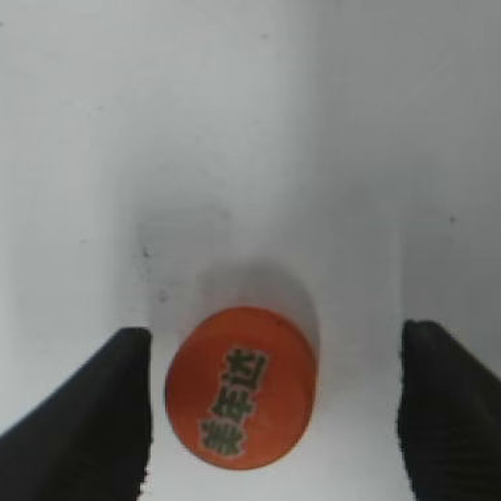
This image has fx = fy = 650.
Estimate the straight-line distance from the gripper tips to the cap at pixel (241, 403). 8 millimeters
